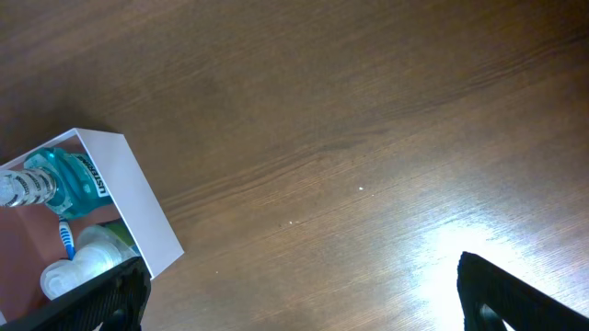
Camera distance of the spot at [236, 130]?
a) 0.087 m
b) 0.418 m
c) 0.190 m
b)
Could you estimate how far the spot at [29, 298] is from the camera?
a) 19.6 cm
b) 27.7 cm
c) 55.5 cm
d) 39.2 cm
d)
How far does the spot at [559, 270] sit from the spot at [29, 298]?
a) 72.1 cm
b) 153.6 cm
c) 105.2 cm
a)
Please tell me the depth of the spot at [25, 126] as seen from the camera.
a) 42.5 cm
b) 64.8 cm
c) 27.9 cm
a)
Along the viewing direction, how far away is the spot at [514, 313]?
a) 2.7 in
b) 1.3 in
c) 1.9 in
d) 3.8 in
a)
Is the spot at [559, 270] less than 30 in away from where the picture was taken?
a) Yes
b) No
a)
